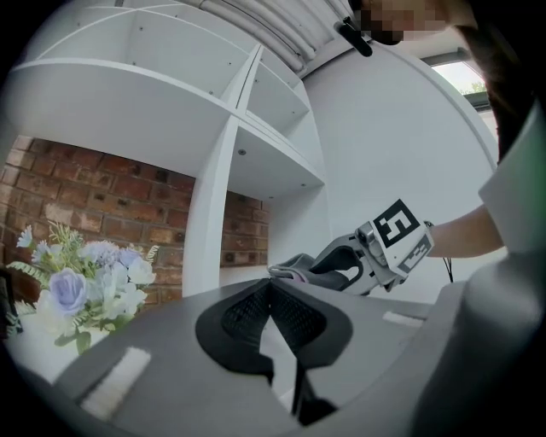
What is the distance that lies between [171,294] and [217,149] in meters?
0.413

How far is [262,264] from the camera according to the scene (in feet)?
1.758

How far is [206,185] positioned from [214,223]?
7.5cm

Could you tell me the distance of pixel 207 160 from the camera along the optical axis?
207 millimetres

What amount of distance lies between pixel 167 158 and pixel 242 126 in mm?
215

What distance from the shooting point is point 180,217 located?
1.140 ft

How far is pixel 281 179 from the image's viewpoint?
31.6 cm

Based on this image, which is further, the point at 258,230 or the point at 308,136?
the point at 258,230

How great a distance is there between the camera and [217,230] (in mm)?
124

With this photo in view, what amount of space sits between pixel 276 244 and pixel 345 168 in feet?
1.986

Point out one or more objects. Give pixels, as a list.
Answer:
- brick wall (111, 196)

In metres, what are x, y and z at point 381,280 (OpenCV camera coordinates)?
(0.150, 0.087, 0.133)

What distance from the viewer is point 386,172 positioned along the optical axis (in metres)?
0.510

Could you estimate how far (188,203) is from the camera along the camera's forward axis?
369 mm

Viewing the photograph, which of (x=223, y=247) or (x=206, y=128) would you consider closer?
(x=206, y=128)

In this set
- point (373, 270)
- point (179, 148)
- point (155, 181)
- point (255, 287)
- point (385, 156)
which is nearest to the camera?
point (255, 287)

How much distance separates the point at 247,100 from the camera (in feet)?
0.597

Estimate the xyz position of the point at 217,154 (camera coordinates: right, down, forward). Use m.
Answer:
(-0.071, -0.080, 0.151)
